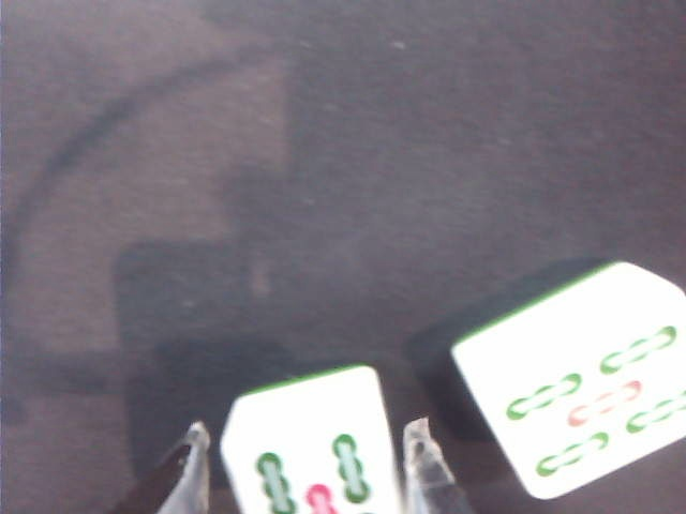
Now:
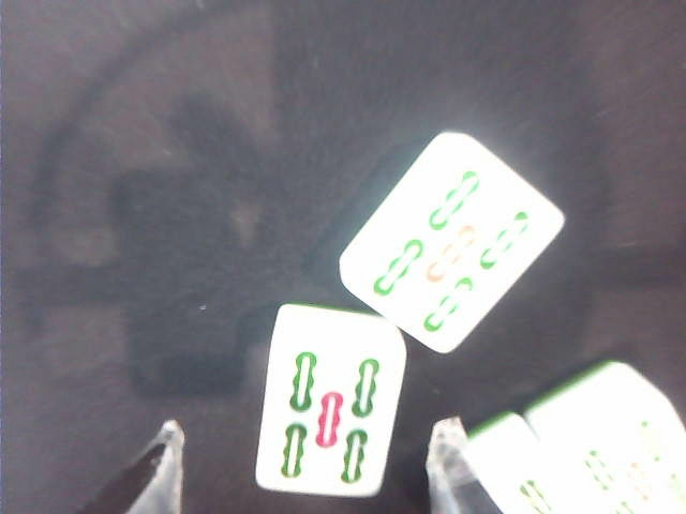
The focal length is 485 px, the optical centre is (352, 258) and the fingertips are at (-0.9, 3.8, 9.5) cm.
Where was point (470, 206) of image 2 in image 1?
[651, 361]
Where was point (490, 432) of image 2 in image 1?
out of view
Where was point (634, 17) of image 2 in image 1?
out of view
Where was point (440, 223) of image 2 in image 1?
[611, 367]
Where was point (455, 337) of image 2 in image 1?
[558, 489]
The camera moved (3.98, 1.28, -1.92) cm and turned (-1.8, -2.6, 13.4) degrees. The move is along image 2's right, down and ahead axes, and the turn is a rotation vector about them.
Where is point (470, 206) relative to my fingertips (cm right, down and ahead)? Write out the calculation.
Match in image 1: (651, 361)
Lens distortion: small
Corrected for the turn = (651, 361) rotated by (1.8, 2.6, -13.4) degrees = (695, 272)
Disparity in x = 695 - 470 = 225 px
Pixels from centre = 695 - 352 = 343 px
Depth = (focal length * move right - pixels from centre * move ahead) / disparity = (485 * 3.98 - 343 * (-1.92)) / 225 = (1930.3 - (-658.56)) / 225 = 2588.86 / 225 = 11.5 cm
Right of the camera = (x - centre x) * depth / focal length = (470 - 352) * 11.5 / 485 = 2.8 cm
Down from the camera = (y - centre y) * depth / focal length = (206 - 258) * 11.5 / 485 = -1.2 cm
From the fingertips = (right, down, depth) - fingertips = (2.8, -1.2, 11.5) - (-0.9, 3.8, 9.5) = (3.7, -5.0, 2.0) cm
If I closed now, would that point be between the fingertips? no
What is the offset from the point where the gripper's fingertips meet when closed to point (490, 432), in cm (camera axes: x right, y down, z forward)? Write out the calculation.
Match in image 1: out of view, so can't triangulate
Depth: about 14.7 cm
Right of the camera = (x - centre x) * depth / focal length = (490 - 352) * 14.7 / 485 = 4.2 cm
Down from the camera = (y - centre y) * depth / focal length = (432 - 258) * 14.7 / 485 = 5.3 cm
From the fingertips = (right, down, depth) - fingertips = (4.2, 5.3, 14.7) - (-0.9, 3.8, 9.5) = (5.1, 1.5, 5.2) cm
If I closed now, would that point be between the fingertips? no
